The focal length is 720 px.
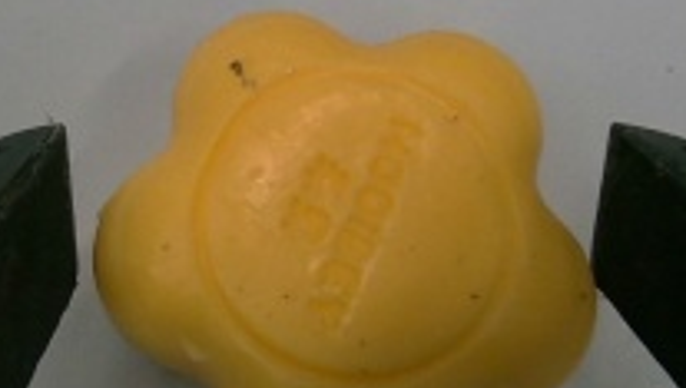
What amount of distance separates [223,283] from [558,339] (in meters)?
0.042

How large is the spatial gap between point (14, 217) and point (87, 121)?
0.052 metres

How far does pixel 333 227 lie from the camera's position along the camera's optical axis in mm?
89

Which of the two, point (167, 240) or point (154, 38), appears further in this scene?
point (154, 38)

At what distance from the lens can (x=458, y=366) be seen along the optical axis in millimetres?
90

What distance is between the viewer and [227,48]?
0.314 ft

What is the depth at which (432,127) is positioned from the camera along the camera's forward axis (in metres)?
0.094

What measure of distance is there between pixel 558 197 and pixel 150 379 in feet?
0.248

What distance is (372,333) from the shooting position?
0.088 metres

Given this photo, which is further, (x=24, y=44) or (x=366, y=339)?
(x=24, y=44)

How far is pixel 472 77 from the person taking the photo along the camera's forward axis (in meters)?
0.100

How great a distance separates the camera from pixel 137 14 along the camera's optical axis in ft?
0.424

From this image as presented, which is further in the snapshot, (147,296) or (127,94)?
(127,94)

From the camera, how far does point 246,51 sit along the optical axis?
0.312ft

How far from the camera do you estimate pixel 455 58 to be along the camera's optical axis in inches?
3.99

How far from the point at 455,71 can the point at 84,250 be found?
67 millimetres

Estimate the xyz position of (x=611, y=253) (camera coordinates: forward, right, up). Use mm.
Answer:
(98, 34, -7)

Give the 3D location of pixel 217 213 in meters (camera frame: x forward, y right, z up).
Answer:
(0.088, -0.016, -0.002)

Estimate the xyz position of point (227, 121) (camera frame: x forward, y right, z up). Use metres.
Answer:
(0.091, -0.015, 0.009)

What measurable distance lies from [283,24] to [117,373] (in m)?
0.062

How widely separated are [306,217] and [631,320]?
0.042 m
